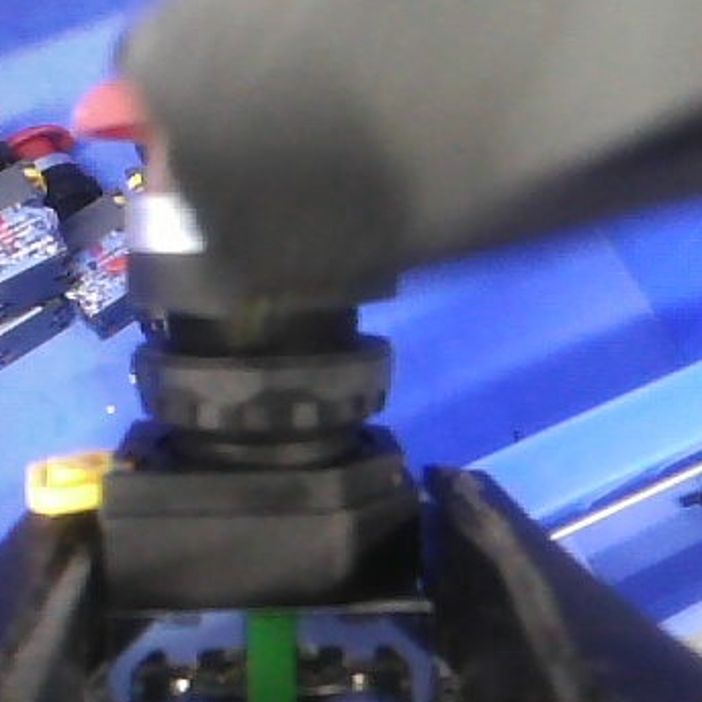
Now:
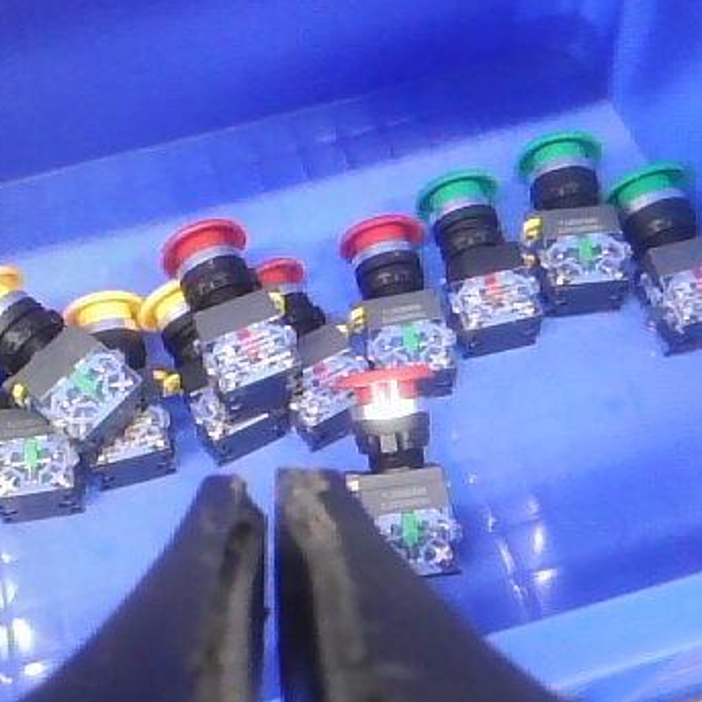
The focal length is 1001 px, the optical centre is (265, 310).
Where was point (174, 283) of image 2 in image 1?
out of view
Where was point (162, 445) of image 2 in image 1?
out of view
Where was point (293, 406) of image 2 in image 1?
[70, 294]
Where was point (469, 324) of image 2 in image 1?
hidden
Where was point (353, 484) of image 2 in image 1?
hidden
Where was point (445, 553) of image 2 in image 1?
hidden
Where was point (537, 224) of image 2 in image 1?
hidden
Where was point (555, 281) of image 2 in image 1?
hidden
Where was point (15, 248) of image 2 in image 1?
out of view
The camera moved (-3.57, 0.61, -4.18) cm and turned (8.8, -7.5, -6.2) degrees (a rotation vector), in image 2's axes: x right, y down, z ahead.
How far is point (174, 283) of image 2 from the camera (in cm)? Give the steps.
Same point in image 1: out of view, so can't triangulate
Depth: about 42.2 cm
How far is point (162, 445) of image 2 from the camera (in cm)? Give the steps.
Same point in image 1: out of view, so can't triangulate
Depth: about 40.0 cm
